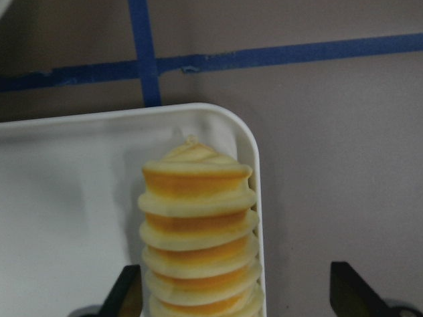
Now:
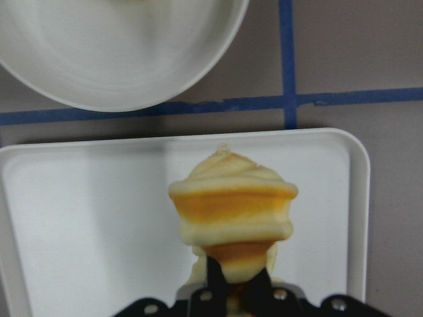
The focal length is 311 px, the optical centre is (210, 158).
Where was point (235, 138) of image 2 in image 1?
[75, 124]
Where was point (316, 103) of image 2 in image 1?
[184, 70]
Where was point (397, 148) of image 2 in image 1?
[299, 126]
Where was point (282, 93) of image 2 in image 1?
[135, 58]
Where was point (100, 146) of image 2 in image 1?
out of view
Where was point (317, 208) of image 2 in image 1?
hidden
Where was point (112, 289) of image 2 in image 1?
out of view
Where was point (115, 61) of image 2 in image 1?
out of view
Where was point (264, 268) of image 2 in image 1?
on the gripper
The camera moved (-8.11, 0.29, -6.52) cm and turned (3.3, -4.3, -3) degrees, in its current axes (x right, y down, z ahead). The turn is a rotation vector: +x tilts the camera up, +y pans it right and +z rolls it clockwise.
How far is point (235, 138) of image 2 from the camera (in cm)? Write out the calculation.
Same point in image 1: (75, 124)
Lens distortion: small
With the camera's turn undone = (75, 124) rotated by (-3.3, 4.3, 3) degrees = (104, 137)
Disparity in x = 104 - 235 = -131 px
Pixels from centre = 104 - 210 = -106 px
Depth = (focal length * move right - pixels from centre * move ahead) / disparity = (311 * (-8.11) - (-106) * (-6.52)) / (-131) = (-2522.21 - 691.12) / (-131) = -3213.33 / (-131) = 24.5 cm
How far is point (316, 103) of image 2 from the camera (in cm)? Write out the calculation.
Same point in image 1: (184, 70)
Lens distortion: small
With the camera's turn undone = (184, 70) rotated by (-3.3, 4.3, 3) degrees = (212, 89)
Disparity in x = 212 - 316 = -104 px
Pixels from centre = 212 - 210 = 2 px
Depth = (focal length * move right - pixels from centre * move ahead) / disparity = (311 * (-8.11) - 2 * (-6.52)) / (-104) = (-2522.21 - (-13.04)) / (-104) = -2509.17 / (-104) = 24.1 cm
